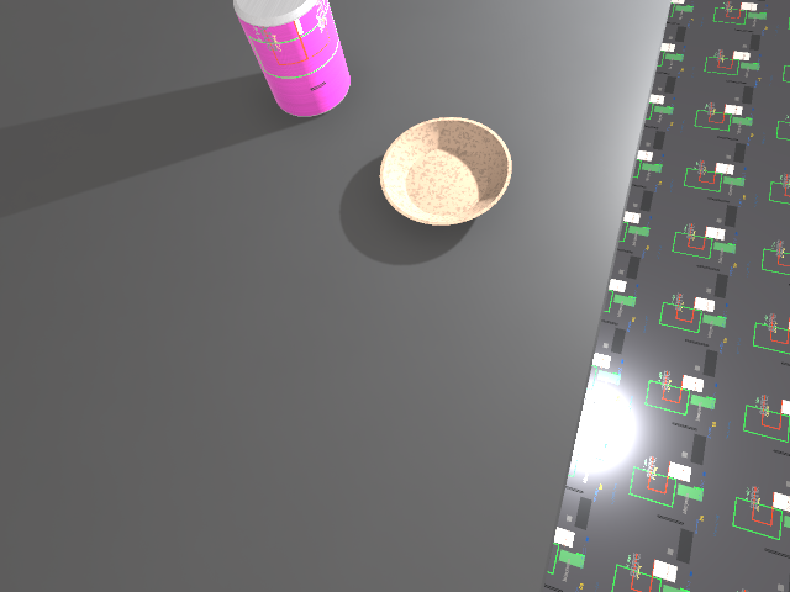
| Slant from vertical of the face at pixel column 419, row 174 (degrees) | 90 |
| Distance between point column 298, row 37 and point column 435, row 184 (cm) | 16.0 |
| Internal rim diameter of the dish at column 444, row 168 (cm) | 10.2 |
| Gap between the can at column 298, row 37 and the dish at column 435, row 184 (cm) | 8.3 |
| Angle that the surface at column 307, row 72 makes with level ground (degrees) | 90 |
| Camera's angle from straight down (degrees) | 27 |
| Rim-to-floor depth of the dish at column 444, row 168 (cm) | 1.6 |
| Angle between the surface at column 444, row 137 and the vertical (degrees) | 48 |
